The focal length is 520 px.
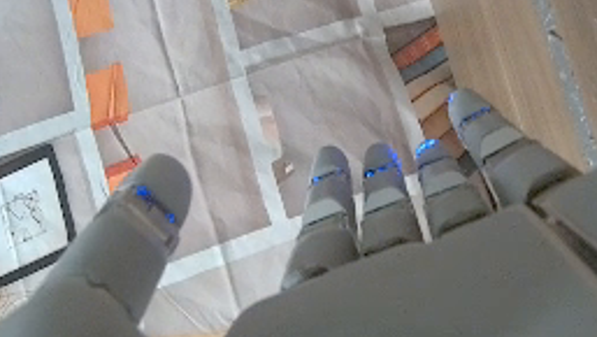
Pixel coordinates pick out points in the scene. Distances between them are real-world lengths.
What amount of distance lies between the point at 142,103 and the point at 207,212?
120 mm

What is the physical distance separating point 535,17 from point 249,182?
0.31 metres

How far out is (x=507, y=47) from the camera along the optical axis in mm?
324

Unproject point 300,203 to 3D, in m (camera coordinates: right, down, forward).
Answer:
(0.005, 0.029, 0.496)

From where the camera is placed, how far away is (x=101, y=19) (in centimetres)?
55.6

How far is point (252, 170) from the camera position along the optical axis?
50.8cm

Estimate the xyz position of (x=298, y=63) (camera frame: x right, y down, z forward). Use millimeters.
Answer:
(3, -97, 518)

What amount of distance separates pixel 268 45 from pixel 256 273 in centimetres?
20.5

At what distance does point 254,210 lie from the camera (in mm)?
505

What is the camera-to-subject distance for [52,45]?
55.9 cm

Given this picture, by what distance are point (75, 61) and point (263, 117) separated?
0.660ft

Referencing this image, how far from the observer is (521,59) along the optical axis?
307 millimetres

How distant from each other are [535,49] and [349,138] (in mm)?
234

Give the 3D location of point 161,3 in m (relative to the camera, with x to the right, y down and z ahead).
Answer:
(-0.138, -0.158, 0.550)

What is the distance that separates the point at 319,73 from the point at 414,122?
4.10 inches

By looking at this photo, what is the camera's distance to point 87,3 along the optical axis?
1.836 ft

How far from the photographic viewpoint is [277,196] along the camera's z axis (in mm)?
501

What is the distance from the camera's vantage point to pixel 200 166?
0.52 m
